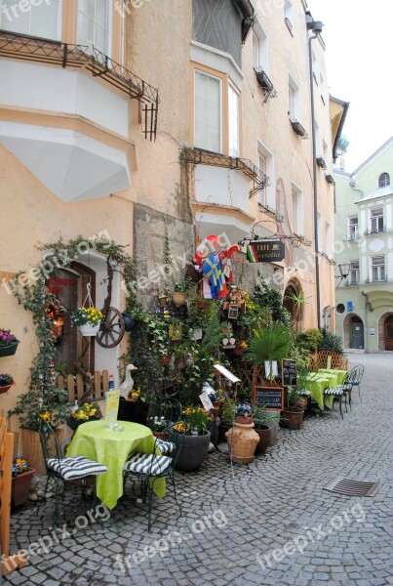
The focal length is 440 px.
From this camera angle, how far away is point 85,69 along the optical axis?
5422 mm

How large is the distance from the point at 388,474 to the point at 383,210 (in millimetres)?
29011

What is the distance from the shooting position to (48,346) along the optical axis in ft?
17.8

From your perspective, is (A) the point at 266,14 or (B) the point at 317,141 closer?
(A) the point at 266,14

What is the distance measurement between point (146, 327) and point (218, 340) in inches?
54.3

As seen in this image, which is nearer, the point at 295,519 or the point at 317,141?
the point at 295,519

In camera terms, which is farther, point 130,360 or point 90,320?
point 130,360

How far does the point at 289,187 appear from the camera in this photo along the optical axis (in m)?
14.4

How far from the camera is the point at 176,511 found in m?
4.56

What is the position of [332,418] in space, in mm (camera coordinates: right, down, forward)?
(2884, 2666, 9312)

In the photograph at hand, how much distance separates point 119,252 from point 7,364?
237cm

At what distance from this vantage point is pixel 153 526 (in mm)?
4176

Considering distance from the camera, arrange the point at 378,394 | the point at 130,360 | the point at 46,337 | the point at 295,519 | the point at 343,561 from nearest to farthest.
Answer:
the point at 343,561
the point at 295,519
the point at 46,337
the point at 130,360
the point at 378,394

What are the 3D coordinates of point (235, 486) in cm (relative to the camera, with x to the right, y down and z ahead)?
(47, 235, 531)

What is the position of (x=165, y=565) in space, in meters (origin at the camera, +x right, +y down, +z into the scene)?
(-0.25, 2.21, 3.55)

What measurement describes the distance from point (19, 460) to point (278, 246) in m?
6.97

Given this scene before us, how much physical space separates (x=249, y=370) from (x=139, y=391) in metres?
2.89

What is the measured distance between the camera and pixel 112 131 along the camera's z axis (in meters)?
5.82

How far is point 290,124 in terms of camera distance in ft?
48.1

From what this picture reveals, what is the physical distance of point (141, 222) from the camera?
7.22m

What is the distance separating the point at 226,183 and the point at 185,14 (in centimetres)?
333

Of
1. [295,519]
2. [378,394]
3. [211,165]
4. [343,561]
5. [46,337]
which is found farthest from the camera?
[378,394]

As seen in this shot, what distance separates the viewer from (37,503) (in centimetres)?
459
